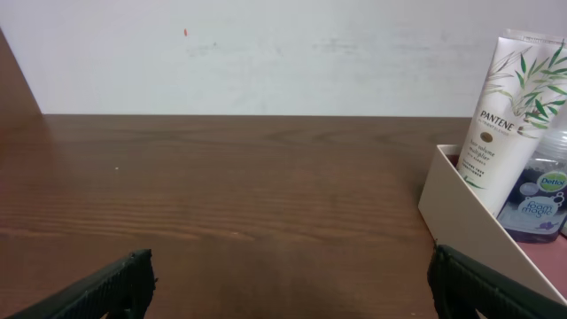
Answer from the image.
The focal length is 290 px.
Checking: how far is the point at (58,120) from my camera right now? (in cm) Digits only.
60.8

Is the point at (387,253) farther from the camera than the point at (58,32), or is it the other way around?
point at (58,32)

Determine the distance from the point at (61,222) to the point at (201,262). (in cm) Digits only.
19.6

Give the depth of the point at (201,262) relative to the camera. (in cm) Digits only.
29.7

